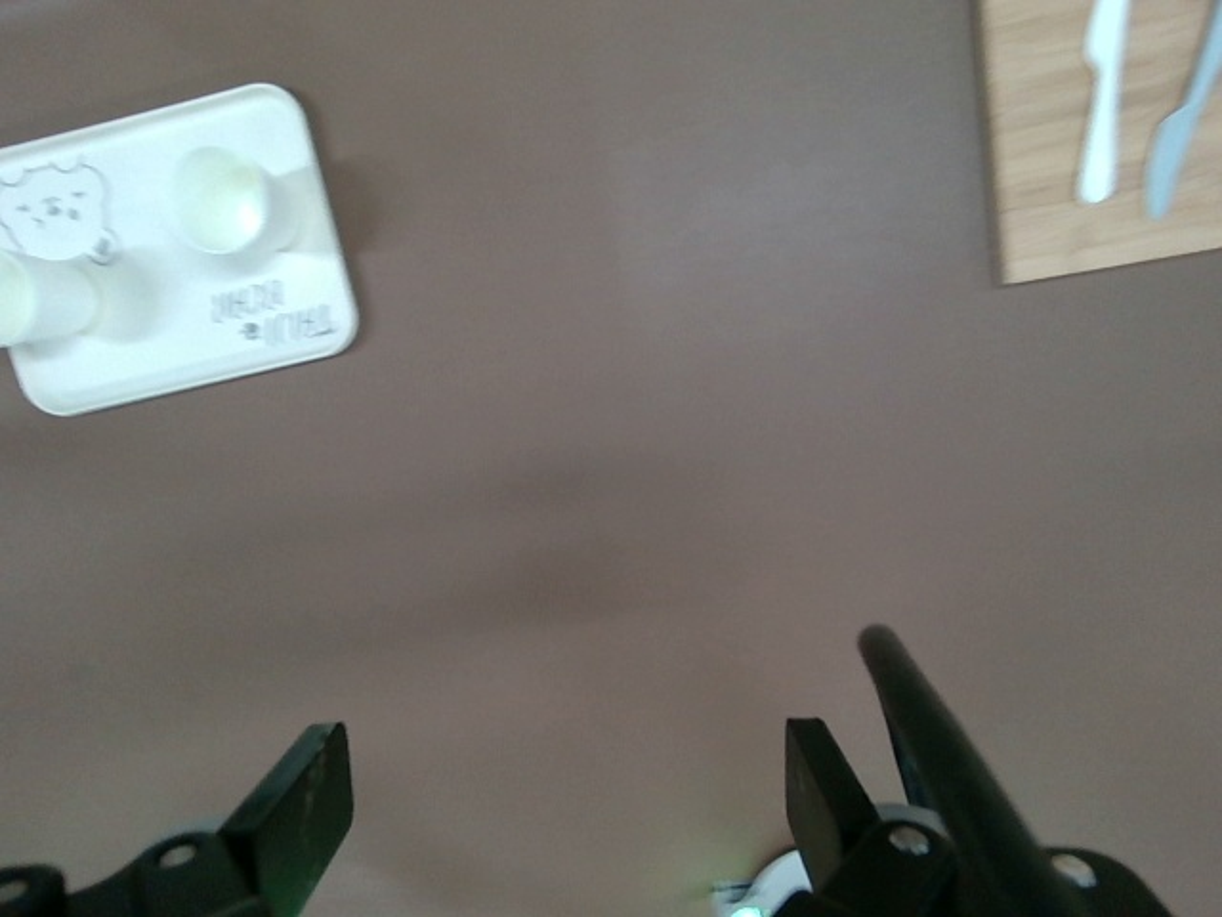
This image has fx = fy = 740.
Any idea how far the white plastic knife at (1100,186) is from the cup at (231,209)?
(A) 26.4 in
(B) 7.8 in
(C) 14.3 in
(A) 26.4 in
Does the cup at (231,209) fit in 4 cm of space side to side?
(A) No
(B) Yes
(A) No
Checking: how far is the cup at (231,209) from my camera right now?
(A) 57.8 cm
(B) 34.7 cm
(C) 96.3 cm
(A) 57.8 cm
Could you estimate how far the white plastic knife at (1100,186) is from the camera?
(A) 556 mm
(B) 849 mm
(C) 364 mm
(A) 556 mm
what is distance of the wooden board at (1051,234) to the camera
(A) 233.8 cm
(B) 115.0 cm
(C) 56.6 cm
(C) 56.6 cm
